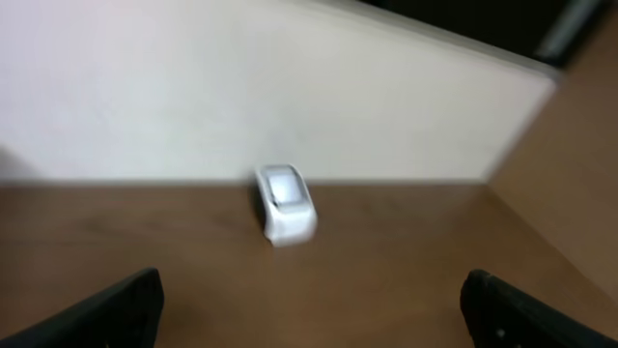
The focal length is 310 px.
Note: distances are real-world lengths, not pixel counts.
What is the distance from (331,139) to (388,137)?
154mm

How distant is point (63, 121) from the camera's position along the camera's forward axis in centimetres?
46.8

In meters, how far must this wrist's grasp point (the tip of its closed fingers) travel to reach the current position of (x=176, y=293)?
0.415

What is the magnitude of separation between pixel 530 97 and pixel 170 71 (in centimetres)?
90.9

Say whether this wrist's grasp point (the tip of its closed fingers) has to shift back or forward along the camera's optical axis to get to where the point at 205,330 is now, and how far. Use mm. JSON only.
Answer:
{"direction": "forward", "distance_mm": 318}

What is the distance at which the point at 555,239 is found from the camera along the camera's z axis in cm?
86.3

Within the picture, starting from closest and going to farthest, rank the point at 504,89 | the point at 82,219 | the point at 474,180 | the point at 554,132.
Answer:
the point at 82,219 < the point at 504,89 < the point at 554,132 < the point at 474,180

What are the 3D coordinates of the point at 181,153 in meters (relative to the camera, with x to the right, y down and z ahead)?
(-0.240, -0.039, 0.574)

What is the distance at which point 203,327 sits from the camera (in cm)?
41.5

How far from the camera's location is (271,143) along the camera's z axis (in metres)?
0.635

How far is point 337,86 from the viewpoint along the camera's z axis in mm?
606

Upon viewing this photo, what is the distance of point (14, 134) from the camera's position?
456mm

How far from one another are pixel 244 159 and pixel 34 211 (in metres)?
0.340

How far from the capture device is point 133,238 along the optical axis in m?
0.483

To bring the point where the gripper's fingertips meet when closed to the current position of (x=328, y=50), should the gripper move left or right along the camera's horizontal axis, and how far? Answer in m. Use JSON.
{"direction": "right", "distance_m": 0.030}

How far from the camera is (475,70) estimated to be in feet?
2.352

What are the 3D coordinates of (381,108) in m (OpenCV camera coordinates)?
(0.152, -0.143, 0.685)

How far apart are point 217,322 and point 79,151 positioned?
354mm

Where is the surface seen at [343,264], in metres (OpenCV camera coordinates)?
(0.057, 0.165, 0.577)

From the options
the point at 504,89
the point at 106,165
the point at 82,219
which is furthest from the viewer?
the point at 504,89

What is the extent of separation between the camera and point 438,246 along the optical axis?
70.7 cm

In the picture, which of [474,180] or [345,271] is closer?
[345,271]

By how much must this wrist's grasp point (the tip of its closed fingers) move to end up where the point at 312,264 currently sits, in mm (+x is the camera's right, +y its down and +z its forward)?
(2, 125, 460)

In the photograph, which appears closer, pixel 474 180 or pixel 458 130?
pixel 458 130

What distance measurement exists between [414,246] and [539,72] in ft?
1.897

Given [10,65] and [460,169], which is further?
[460,169]

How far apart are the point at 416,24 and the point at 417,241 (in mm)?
459
